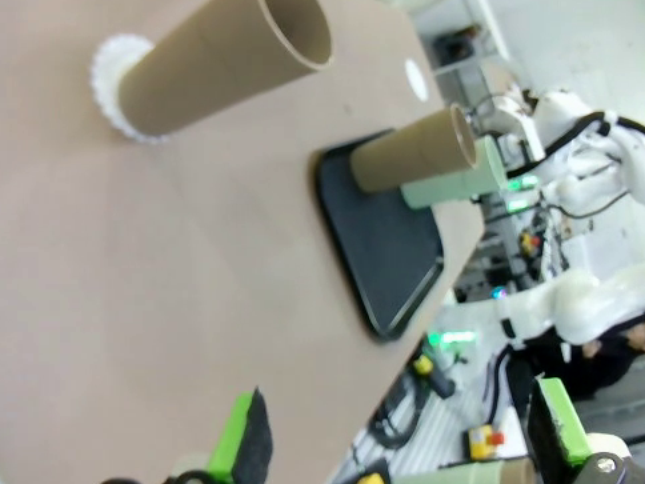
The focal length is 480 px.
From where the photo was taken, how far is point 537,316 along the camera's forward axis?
102.2 cm

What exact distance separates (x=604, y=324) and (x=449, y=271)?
38.5 centimetres

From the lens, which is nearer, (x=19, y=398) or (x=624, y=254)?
(x=19, y=398)

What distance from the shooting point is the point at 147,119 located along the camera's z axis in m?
0.35

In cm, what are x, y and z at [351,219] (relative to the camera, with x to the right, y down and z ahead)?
(3.6, -2.9, 61.9)

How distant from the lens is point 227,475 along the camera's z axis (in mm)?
99

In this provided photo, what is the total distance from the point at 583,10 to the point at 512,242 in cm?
327.5

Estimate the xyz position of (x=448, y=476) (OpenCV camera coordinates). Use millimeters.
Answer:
(209, 402, 743)

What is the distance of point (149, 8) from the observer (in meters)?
0.40

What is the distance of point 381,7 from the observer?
3.194 feet

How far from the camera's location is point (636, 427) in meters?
3.26

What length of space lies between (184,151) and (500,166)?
0.53 metres

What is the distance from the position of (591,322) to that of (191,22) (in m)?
0.96

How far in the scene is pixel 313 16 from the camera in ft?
1.09

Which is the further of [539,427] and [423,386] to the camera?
[423,386]

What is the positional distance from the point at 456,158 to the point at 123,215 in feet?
1.29

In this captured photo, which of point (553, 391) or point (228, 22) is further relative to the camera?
point (228, 22)

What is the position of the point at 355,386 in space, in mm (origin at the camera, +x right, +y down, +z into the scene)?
(36, 164, 536)

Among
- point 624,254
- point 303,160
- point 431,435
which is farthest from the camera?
point 624,254

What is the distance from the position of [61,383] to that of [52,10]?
275mm

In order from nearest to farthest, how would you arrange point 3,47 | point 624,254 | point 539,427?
point 539,427 < point 3,47 < point 624,254

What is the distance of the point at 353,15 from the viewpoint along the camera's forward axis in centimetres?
81.6

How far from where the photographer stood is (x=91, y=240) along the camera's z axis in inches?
12.27
